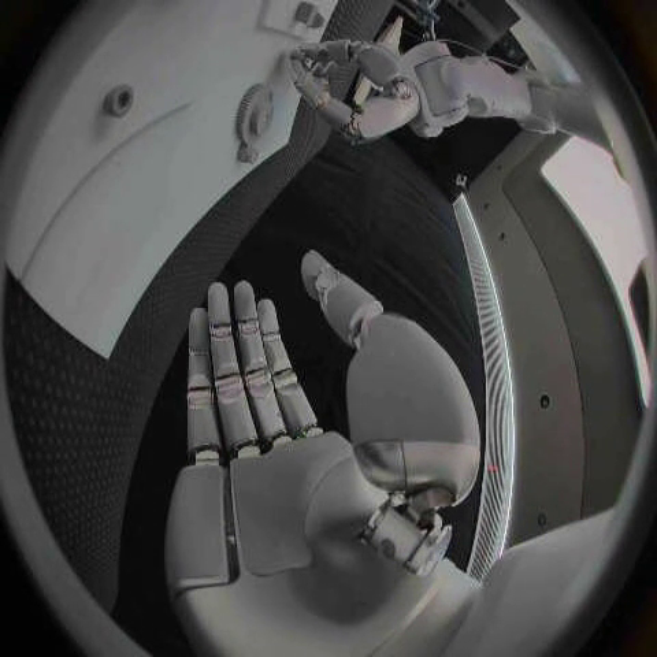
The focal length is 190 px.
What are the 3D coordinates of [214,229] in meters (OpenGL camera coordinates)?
(-0.158, 0.114, -0.226)

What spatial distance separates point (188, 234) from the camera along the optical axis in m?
0.174

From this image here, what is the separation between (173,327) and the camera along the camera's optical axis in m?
0.214

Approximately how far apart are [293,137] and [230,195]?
203mm

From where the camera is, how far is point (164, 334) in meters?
0.198

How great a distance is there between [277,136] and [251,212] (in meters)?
0.129

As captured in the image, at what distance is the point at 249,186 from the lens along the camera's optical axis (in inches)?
10.48

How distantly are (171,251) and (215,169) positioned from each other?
84mm

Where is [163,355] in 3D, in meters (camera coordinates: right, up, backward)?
(-0.232, -0.032, -0.208)

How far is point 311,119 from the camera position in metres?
0.337

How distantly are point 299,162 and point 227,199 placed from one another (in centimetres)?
32.3

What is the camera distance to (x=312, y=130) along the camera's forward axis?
392mm

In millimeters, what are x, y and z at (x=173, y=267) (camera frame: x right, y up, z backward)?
(-177, 57, -171)

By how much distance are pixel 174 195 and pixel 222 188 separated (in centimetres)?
8.1

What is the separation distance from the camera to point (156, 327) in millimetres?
175

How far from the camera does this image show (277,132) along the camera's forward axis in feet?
0.747

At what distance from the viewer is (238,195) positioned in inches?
9.69

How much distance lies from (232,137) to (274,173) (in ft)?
0.685
